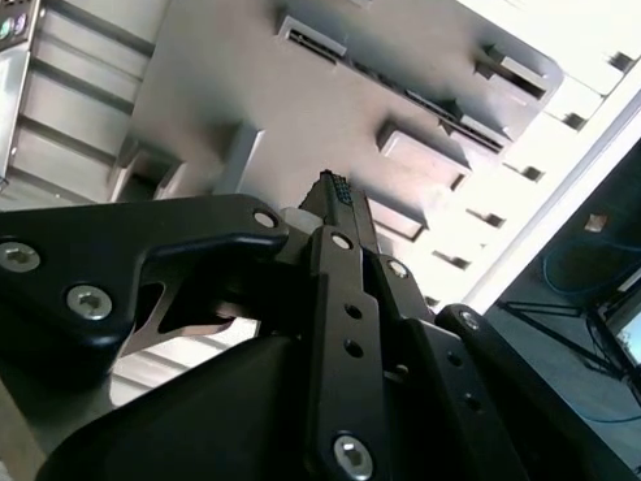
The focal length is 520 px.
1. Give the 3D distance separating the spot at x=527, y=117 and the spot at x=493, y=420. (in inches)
10.6 inches
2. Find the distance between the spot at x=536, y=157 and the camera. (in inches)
13.1 inches
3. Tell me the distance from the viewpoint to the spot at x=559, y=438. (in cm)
9.4 centimetres
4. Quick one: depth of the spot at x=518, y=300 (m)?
1.421 metres
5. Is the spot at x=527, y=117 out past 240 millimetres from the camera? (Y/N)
Y
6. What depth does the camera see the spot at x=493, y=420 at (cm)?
8.5 centimetres
